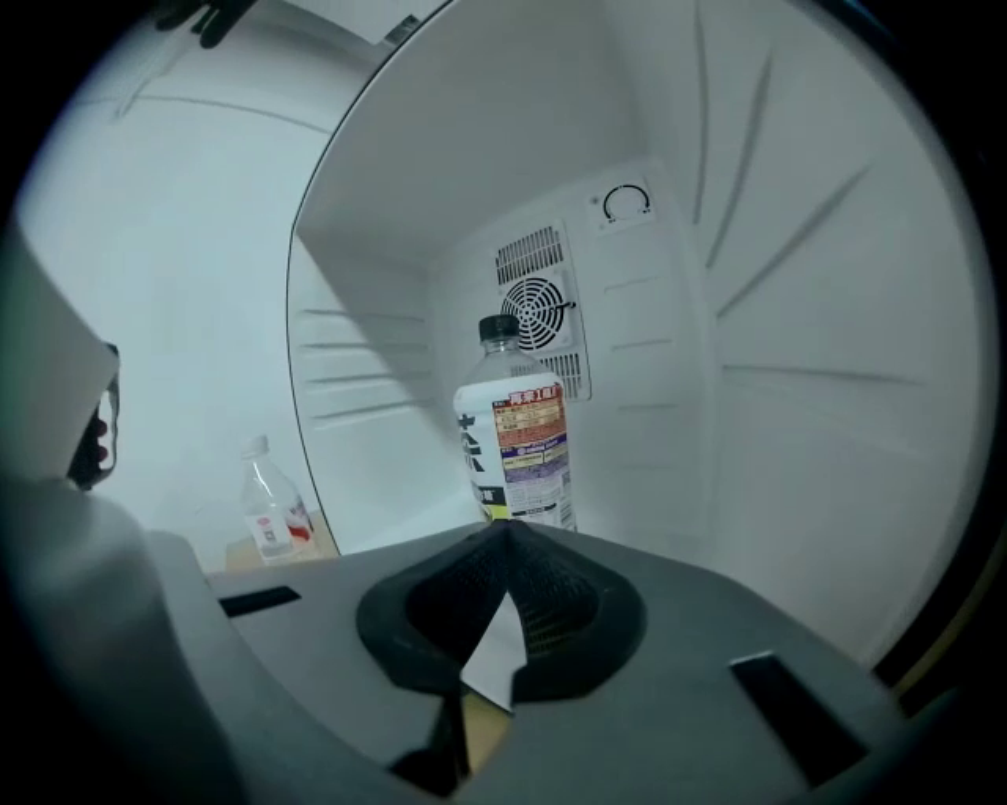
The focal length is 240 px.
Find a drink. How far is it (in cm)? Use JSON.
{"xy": [516, 441], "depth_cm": 14.5}
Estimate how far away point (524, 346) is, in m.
0.27
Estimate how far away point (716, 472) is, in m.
0.17
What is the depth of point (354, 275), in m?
0.26
